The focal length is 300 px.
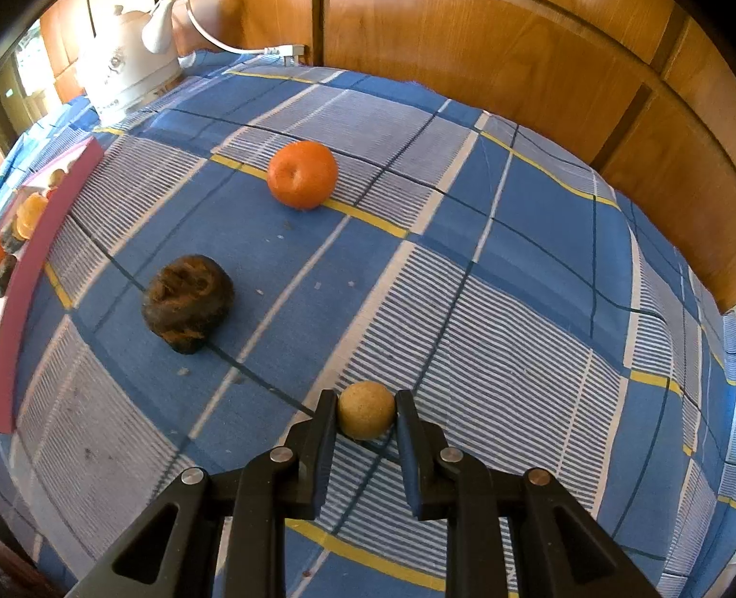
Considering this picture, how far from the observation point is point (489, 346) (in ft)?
0.463

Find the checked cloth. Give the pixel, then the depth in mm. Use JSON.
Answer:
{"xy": [515, 320], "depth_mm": 149}

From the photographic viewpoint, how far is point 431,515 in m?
0.062

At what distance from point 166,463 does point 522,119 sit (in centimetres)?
43.4

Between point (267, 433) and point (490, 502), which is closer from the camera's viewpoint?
point (490, 502)

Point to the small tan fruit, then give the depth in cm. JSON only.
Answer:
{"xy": [366, 408], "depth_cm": 10.5}

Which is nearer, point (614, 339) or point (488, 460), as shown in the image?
point (488, 460)

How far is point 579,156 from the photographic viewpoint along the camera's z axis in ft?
0.846

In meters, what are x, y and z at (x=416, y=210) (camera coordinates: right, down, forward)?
(0.030, -0.056, 0.178)

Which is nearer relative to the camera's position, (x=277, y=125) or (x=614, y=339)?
(x=614, y=339)

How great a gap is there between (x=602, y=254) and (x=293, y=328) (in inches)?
9.20

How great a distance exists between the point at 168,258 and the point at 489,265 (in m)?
0.194

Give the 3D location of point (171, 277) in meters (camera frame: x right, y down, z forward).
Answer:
(-0.094, -0.012, 0.119)

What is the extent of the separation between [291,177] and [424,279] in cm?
9.1

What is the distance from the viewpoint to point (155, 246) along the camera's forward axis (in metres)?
0.152

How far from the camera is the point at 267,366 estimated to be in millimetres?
128

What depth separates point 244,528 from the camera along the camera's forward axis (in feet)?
0.153

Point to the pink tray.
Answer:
[21,291]

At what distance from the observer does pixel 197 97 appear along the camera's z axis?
243mm

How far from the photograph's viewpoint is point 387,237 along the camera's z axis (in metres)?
0.166
